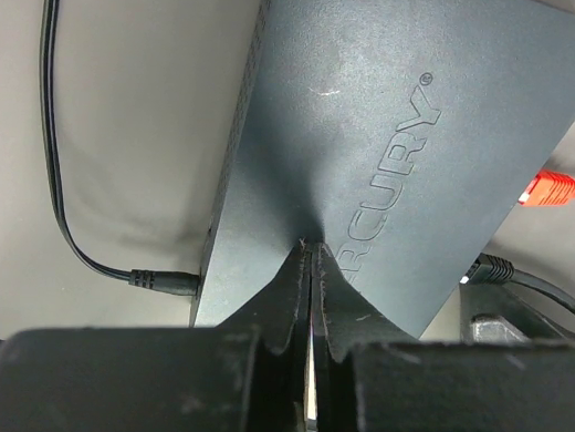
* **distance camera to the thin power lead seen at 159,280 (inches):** 7
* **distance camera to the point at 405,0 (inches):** 4
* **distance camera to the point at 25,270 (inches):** 7
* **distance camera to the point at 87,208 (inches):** 6
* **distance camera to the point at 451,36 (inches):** 4
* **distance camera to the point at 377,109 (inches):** 5
